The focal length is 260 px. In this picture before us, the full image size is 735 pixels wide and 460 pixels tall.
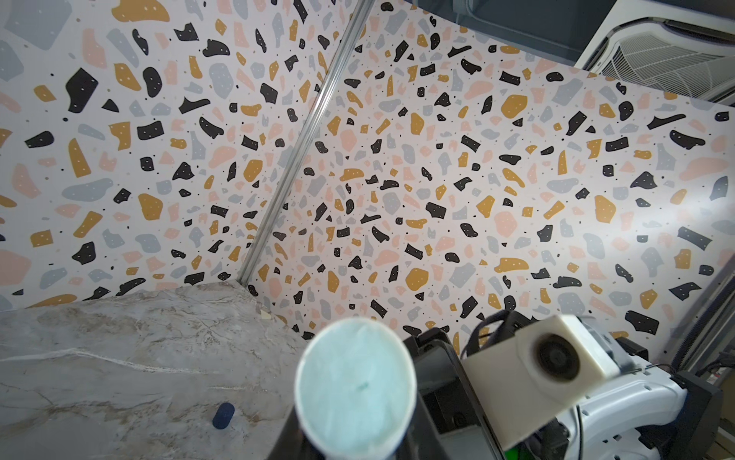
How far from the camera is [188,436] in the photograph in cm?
37.6

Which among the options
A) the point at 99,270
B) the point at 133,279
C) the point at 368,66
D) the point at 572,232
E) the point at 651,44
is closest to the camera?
the point at 99,270

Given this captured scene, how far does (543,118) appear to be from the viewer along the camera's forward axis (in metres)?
0.645

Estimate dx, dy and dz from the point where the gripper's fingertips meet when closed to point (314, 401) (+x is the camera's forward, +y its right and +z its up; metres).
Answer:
(-0.038, -0.010, 0.018)

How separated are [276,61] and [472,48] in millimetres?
517

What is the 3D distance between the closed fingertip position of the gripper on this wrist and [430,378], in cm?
7.6

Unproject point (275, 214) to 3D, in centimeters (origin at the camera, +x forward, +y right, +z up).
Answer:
(83.2, -28.1, 8.4)

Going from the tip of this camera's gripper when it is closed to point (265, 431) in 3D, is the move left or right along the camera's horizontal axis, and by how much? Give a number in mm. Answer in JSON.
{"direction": "left", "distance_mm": 164}

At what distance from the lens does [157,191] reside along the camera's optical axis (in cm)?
52.6

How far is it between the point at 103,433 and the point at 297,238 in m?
0.564

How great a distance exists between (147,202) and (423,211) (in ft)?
2.088

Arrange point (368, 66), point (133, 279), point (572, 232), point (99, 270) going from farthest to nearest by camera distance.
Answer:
point (368, 66)
point (572, 232)
point (133, 279)
point (99, 270)

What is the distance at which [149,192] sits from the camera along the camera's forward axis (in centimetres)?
51.5

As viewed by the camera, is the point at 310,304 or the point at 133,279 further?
the point at 310,304

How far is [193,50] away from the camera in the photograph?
0.467m

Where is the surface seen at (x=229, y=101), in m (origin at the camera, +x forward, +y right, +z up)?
(0.563, -0.290, 0.288)

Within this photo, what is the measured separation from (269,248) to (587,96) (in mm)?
947

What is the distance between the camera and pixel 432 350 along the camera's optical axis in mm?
162

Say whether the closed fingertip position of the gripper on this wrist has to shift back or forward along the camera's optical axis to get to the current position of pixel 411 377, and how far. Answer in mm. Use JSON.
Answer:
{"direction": "back", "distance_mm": 41}

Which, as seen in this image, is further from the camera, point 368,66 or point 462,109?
point 368,66

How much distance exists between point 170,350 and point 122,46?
476mm

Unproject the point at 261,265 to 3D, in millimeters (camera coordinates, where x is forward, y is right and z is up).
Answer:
(861, -338, -73)

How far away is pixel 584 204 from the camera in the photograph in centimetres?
60.8

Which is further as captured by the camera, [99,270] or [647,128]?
[647,128]

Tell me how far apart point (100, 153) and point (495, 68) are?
2.876 ft

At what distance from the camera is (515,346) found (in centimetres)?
15.1

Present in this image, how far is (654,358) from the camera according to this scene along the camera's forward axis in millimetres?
550
